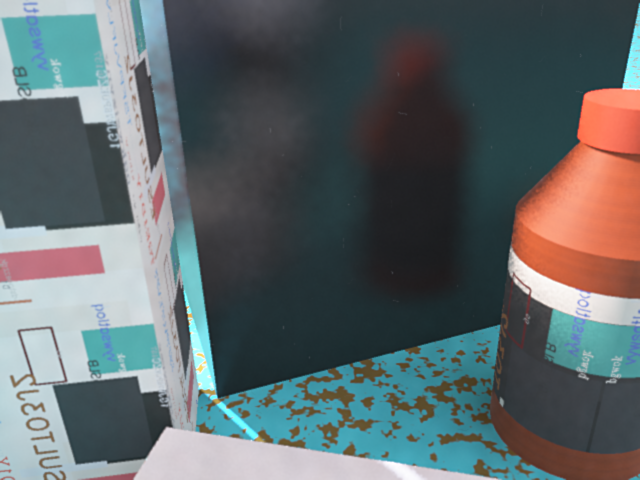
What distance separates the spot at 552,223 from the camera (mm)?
183 millimetres
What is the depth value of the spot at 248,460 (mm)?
168 millimetres
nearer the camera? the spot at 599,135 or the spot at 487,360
the spot at 599,135
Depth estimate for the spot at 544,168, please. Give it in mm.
266 millimetres
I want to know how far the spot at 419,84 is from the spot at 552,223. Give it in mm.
79 millimetres
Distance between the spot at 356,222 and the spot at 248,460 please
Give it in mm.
110 millimetres
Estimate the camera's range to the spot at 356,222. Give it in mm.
242 millimetres
